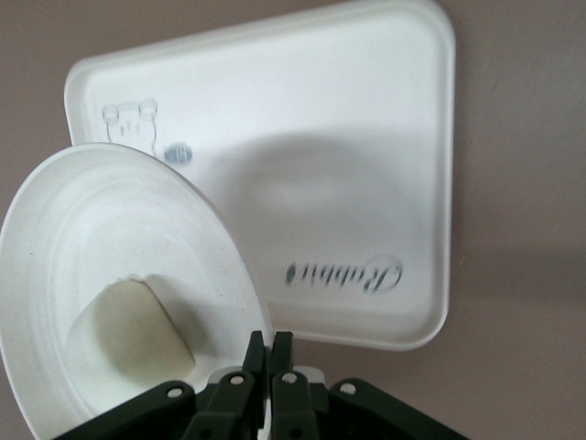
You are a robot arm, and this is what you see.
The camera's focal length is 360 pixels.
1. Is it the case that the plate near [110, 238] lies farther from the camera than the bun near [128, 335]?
Yes.
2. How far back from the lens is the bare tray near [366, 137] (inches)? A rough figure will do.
I'd say 9 inches.
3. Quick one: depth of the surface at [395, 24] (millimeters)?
Roughly 210 millimeters from the viewpoint.
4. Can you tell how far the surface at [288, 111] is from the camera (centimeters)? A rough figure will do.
I'd estimate 25 centimeters.
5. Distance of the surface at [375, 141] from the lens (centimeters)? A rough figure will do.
Looks like 23 centimeters.
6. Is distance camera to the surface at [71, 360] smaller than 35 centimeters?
Yes.
